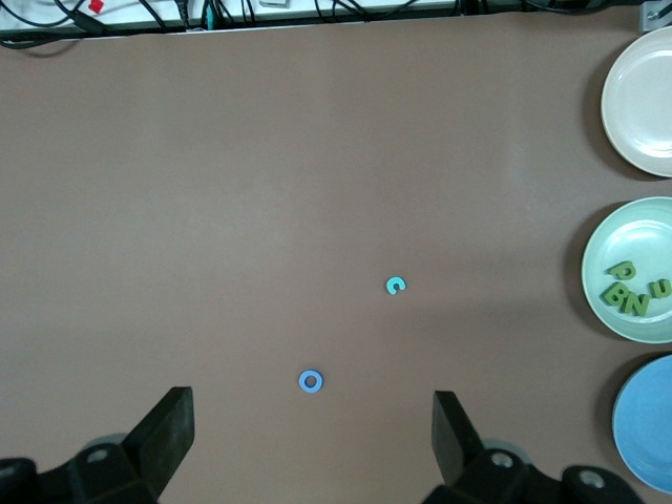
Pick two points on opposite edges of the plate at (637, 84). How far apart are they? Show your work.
Real span ≈ 16.7 cm
Edge pixels: (636, 40), (636, 166)
Apparent span = 166 - 40 = 126 px
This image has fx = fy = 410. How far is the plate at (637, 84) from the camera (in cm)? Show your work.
Distance = focal length * real span / apparent span = 410 * 16.7 / 126 = 54.3 cm
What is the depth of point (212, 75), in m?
0.574
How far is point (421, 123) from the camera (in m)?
0.567
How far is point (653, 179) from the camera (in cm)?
56.0
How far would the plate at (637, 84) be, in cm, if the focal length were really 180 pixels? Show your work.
Distance = focal length * real span / apparent span = 180 * 16.7 / 126 = 23.9 cm
